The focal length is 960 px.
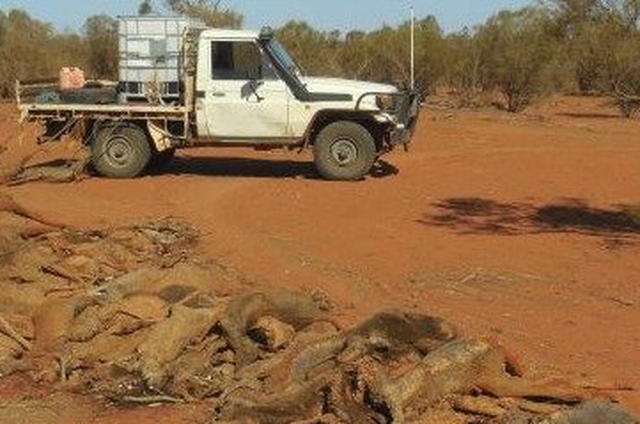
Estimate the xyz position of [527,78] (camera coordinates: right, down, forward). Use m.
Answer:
(6.60, -4.22, 31.13)

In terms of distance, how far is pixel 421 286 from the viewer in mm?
8882

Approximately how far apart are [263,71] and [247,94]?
43 centimetres

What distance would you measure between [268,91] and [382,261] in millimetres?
5631

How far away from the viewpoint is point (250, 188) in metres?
14.8

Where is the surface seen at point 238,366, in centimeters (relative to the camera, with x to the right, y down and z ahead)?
(-55, 104, 646)

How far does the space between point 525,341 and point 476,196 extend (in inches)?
286

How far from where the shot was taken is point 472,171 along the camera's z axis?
55.5 feet

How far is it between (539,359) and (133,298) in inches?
119

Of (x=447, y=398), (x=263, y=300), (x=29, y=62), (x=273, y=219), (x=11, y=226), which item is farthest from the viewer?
(x=29, y=62)

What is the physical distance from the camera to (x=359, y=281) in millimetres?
9056

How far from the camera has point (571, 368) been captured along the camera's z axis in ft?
21.5

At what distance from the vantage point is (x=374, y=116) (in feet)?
48.8

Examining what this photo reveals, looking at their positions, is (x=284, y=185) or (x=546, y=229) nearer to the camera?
(x=546, y=229)

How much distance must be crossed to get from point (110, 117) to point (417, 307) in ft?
29.1

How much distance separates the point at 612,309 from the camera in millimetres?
8158

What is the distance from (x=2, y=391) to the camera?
21.0 ft

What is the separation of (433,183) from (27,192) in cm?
629

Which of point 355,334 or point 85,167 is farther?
point 85,167

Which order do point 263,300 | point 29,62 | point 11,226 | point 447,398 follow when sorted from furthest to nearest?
1. point 29,62
2. point 11,226
3. point 263,300
4. point 447,398

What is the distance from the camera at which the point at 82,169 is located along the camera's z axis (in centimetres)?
1581

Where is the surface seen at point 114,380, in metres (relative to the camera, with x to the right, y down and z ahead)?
(-1.40, 1.14, 6.47)
